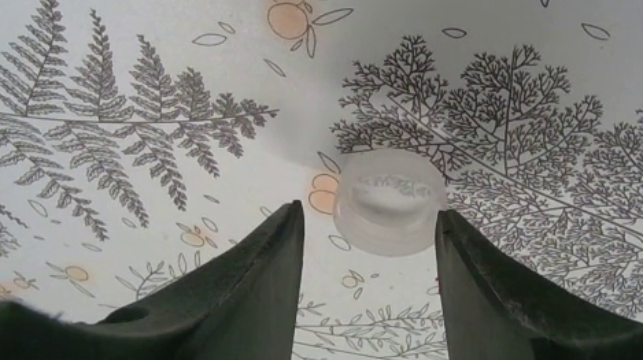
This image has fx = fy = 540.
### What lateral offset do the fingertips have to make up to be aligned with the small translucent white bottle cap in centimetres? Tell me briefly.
Probably 0.7 cm to the right.

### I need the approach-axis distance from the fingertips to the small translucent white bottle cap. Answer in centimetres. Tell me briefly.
The small translucent white bottle cap: 1.3 cm.

